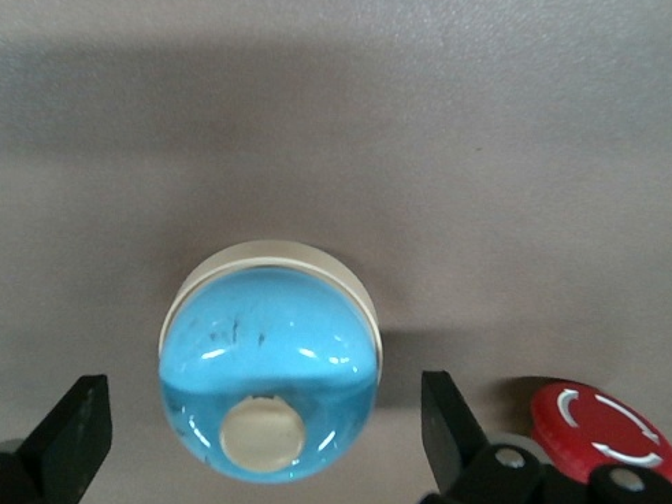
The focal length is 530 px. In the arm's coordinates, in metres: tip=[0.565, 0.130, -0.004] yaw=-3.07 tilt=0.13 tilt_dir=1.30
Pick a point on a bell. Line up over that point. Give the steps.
Bell: at (267, 373)
Where the gripper would land: (265, 382)
Error right in the image ≈ 0.005 m
Error up in the image ≈ 0.027 m
Image right, in the arm's axes = (cos(yaw), sin(yaw)) = (cos(-3.07), sin(-3.07)) = (-0.997, -0.072)
Image up, in the arm's axes = (-sin(yaw), cos(yaw)) = (0.072, -0.997)
Move = error right · image right + error up · image up = 0.005 · (-0.997, -0.072) + 0.027 · (0.072, -0.997) = (-0.003, -0.027) m
Goal = tip + move = (0.565, 0.130) + (-0.003, -0.027) = (0.562, 0.103) m
Distance to move = √((-0.003)² + (-0.027)²) = 0.027 m
Lined up to begin with (within 0.02 m)? 0.027 ≥ 0.02, so no
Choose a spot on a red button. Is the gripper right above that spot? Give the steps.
Red button: at (598, 426)
Where the gripper would land: (265, 382)
Error right in the image ≈ 0.094 m
Error up in the image ≈ -0.002 m
Image right, in the arm's axes = (cos(yaw), sin(yaw)) = (cos(-3.07), sin(-3.07)) = (-0.997, -0.072)
Image up, in the arm's axes = (-sin(yaw), cos(yaw)) = (0.072, -0.997)
Move = error right · image right + error up · image up = 0.094 · (-0.997, -0.072) + (-0.002) · (0.072, -0.997) = (-0.094, -0.005) m
Goal = tip + move = (0.565, 0.130) + (-0.094, -0.005) = (0.471, 0.125) m
Distance to move = √((-0.094)² + (-0.005)²) = 0.094 m
Lined up (within 0.02 m)? 0.094 ≥ 0.02, so no
